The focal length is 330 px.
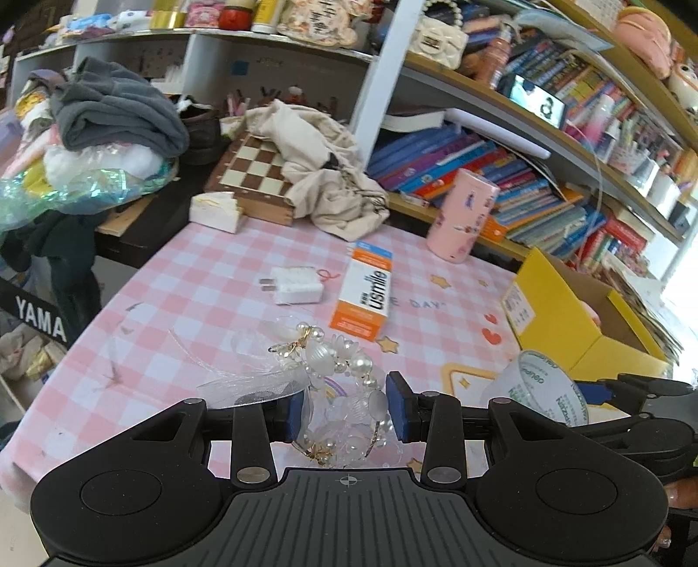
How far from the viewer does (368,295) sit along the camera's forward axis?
348 mm

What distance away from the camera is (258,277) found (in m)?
0.382

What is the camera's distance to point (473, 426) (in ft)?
0.297

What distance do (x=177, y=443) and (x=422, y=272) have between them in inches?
19.10

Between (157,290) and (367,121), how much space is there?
0.441m

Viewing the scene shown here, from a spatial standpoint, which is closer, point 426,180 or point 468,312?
point 468,312

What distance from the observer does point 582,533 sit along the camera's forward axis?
3.5 centimetres

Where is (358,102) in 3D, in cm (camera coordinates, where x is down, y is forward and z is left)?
(-37.8, 54.1, -1.5)

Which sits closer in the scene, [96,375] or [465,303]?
[96,375]

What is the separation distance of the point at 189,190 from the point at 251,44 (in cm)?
56.2

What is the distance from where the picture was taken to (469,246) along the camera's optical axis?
1.885ft

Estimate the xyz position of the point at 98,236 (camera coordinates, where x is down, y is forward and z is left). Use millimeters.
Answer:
(-88, 341, 343)

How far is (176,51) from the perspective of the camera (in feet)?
2.102

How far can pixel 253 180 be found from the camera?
0.467 metres

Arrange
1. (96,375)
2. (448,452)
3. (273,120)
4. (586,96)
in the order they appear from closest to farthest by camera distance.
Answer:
(448,452) < (96,375) < (273,120) < (586,96)

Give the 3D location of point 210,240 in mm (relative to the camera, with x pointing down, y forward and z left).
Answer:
(-83, 412, 191)

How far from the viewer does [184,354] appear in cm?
26.4

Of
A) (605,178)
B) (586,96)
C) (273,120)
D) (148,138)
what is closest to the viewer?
(148,138)

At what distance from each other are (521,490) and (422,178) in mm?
687

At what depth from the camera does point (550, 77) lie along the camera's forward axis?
48.5cm

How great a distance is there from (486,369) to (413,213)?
0.371m

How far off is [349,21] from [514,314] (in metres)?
0.575

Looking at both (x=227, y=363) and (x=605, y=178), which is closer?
(x=227, y=363)
